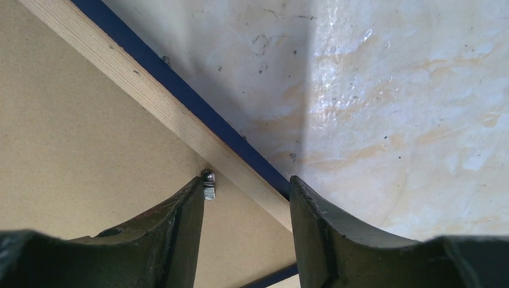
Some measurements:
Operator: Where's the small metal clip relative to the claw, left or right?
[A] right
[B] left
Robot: [B] left
